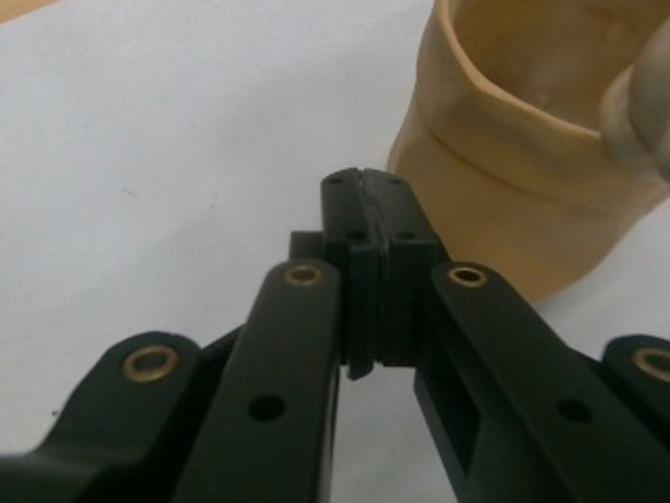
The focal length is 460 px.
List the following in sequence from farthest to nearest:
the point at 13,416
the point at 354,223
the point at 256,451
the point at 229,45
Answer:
1. the point at 229,45
2. the point at 13,416
3. the point at 354,223
4. the point at 256,451

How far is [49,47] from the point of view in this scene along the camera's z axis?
0.611 ft

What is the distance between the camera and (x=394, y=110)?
0.570 ft

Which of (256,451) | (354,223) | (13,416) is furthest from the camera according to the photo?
(13,416)

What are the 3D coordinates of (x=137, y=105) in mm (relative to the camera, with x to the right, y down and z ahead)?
(-77, -57, 175)

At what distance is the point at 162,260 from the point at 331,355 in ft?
0.343

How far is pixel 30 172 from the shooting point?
164 mm

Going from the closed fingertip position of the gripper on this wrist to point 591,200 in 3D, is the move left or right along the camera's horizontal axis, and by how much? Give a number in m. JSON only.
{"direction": "right", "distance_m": 0.049}

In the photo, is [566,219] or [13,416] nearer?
[566,219]

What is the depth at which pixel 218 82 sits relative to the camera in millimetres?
179

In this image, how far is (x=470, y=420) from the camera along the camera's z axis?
0.075 metres

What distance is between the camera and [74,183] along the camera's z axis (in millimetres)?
162

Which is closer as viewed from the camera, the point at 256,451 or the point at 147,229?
the point at 256,451

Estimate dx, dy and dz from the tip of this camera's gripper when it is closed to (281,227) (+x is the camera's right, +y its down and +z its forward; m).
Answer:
(-0.022, -0.004, 0.048)

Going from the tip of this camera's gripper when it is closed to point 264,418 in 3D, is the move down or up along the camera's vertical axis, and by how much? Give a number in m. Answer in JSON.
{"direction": "down", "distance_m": 0.025}

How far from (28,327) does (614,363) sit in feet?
0.517

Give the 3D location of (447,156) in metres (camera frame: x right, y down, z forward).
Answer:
(0.025, -0.022, 0.103)

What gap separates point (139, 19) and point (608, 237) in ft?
0.641

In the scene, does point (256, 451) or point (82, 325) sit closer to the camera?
point (256, 451)

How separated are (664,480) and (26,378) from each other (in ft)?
0.516

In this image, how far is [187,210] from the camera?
0.158 metres

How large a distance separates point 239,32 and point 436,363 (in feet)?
0.540

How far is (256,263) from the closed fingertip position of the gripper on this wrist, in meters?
0.052

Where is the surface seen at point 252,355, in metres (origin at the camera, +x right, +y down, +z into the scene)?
(-0.012, 0.014, 0.063)

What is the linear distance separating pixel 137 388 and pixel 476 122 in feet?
0.255

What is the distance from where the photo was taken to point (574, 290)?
5.75 inches

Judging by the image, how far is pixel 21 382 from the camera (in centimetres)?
13.6
